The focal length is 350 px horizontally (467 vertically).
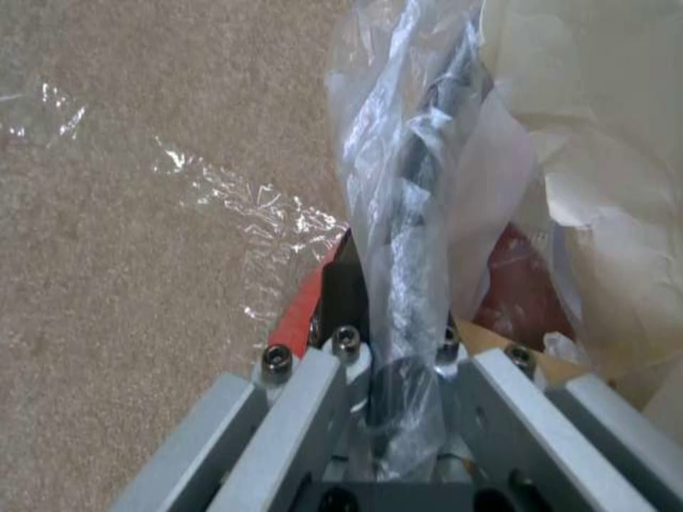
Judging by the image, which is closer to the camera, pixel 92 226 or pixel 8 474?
pixel 8 474

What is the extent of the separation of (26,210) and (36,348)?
0.086 m

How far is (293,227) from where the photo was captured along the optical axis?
0.366 meters

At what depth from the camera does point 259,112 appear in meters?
0.380

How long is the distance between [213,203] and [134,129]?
0.088 metres

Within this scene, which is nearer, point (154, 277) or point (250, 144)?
point (154, 277)

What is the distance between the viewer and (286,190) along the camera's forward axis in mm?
372

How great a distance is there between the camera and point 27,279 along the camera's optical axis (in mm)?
271

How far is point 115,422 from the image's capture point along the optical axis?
0.273 metres

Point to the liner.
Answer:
[399,213]

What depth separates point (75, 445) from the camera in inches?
10.24

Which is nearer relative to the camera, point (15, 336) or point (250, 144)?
point (15, 336)

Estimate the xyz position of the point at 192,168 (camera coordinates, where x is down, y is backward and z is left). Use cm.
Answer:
(-6.2, -33.9, 14.7)

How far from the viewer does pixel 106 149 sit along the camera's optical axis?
31.3 cm

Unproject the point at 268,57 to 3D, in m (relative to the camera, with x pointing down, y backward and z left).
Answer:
(-0.169, -0.399, 0.085)

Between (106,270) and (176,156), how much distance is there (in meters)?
0.101

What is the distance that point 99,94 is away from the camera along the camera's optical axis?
0.321 m

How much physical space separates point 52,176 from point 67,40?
0.105m
